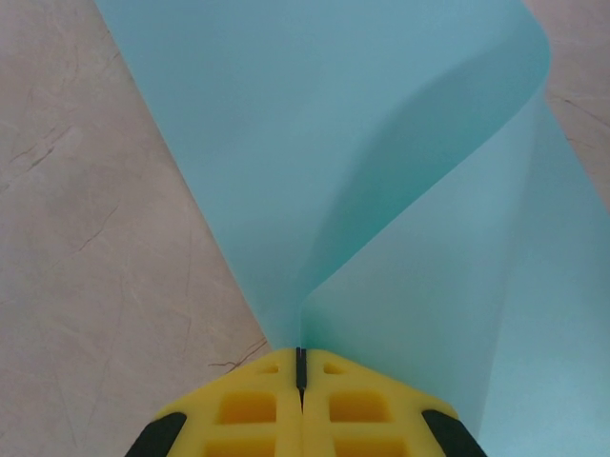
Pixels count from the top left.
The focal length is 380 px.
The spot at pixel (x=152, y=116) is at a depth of 10.4 centimetres.
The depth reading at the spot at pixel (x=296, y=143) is 10.1 centimetres.
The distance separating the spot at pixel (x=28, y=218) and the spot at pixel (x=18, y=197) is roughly 0.7 centimetres.
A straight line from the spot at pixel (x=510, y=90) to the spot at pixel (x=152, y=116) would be 9.7 centimetres long.
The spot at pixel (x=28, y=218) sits 10.5 centimetres from the camera.
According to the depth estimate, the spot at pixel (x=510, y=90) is 9.8 centimetres from the camera.
